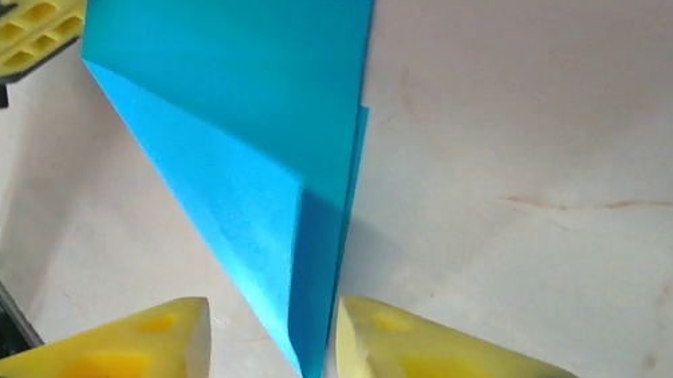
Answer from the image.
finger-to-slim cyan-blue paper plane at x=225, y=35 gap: 108 millimeters.
